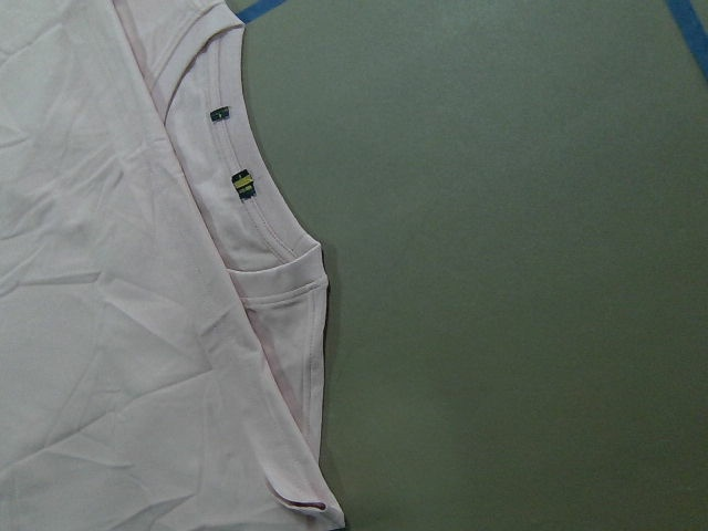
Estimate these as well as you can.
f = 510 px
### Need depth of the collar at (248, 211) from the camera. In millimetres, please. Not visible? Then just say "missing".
317 mm from the camera.

